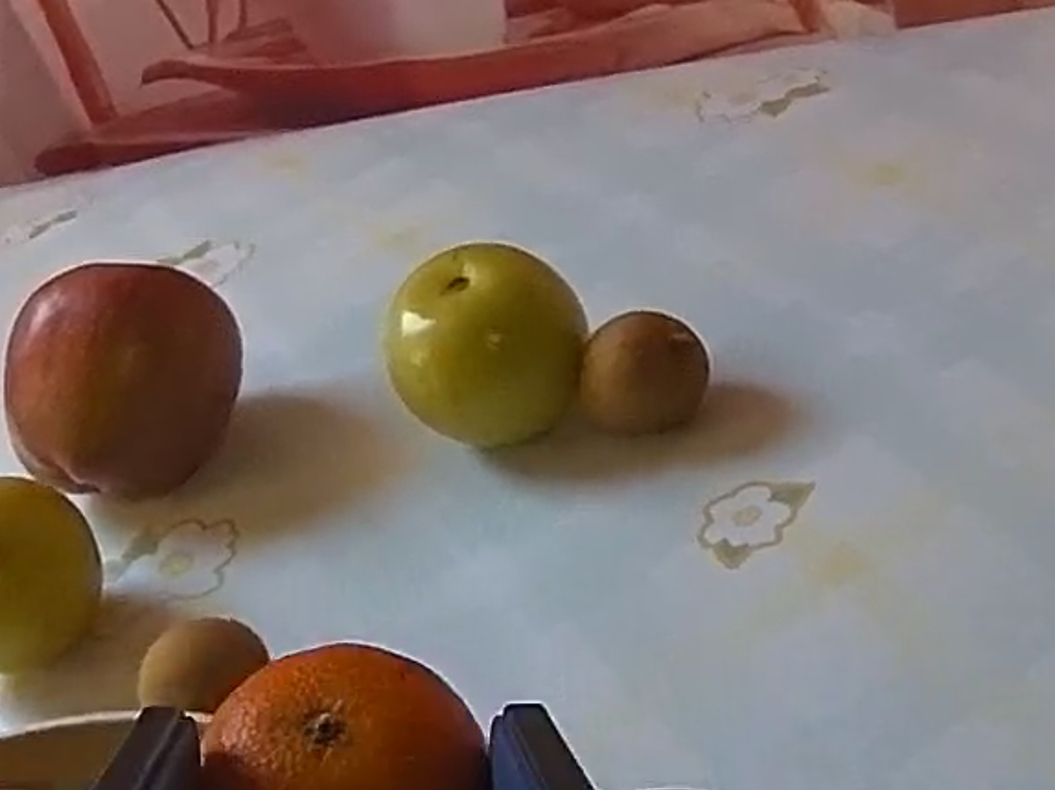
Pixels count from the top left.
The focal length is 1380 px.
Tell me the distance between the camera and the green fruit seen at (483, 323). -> ~30.4 cm
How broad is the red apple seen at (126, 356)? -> ~6.2 cm
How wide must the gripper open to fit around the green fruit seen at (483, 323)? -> ~4.5 cm
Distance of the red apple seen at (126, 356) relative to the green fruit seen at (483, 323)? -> ~9.2 cm
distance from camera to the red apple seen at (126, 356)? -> ~33.8 cm
